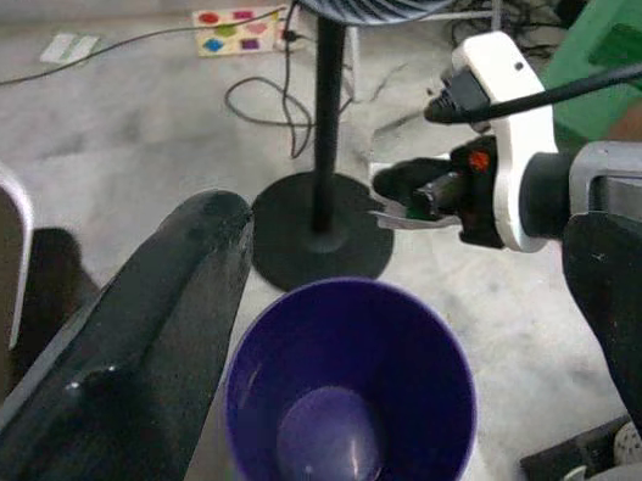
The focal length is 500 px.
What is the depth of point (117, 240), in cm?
88.0
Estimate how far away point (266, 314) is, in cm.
55.9
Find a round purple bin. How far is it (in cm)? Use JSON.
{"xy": [351, 389], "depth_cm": 77.9}
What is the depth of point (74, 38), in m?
1.140
